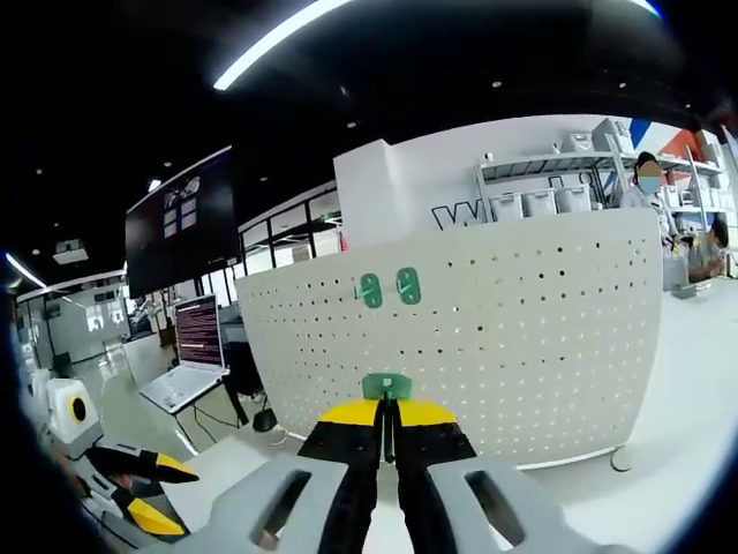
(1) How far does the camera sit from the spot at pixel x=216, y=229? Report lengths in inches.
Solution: It's roughly 21.1 inches from the lens.
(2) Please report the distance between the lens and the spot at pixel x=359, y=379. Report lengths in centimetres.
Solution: It's 34.4 centimetres away.
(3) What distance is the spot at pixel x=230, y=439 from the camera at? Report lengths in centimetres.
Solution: The camera is 43.0 centimetres from the spot at pixel x=230, y=439.
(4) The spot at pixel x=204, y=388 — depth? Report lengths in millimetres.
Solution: Depth: 504 millimetres.
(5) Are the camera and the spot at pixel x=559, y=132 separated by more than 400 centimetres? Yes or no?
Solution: No
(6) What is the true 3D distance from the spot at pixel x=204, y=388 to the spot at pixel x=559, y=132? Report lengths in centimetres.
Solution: Around 356.0 centimetres.
